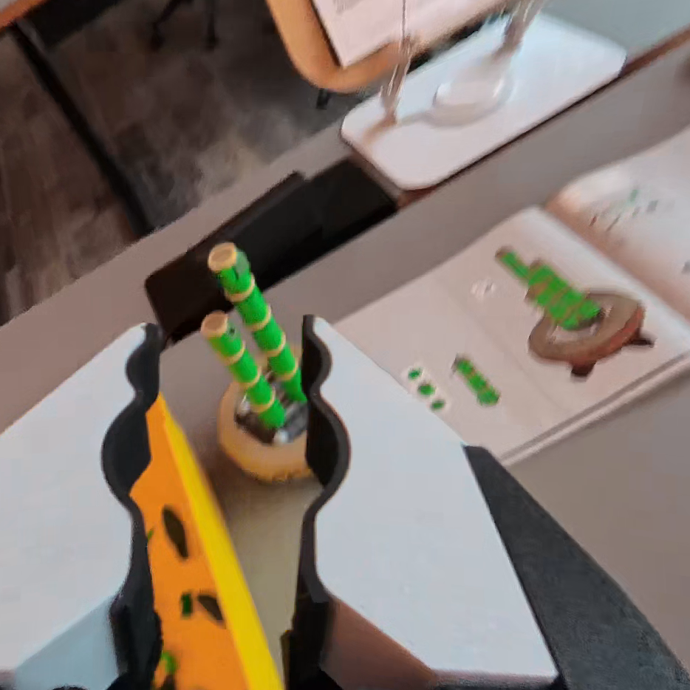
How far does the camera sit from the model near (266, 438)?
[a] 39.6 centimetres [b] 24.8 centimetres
a
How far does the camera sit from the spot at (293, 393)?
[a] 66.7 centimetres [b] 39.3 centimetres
b
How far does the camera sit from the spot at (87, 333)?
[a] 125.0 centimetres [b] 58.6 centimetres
b
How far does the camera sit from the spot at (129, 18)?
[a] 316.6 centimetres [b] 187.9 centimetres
a
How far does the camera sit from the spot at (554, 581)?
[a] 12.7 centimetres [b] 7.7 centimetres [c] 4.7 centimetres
b
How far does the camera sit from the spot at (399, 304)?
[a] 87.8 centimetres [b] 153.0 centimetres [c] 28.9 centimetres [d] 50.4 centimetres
d
